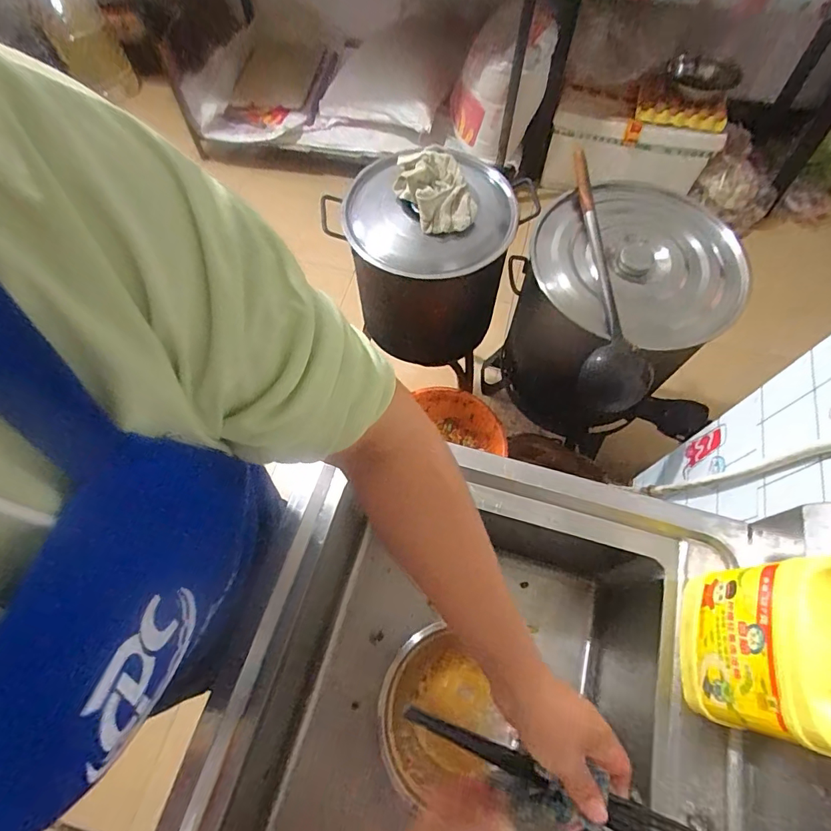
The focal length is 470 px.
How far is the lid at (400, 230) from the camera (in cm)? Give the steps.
Edges: (342, 215), (518, 215)
Physical span ≈ 32.3 cm
Span in pixels = 518 − 342 = 176 px
Depth = focal length × physical span / span in pixels = 470 × 32.3 / 176 = 86.3 cm
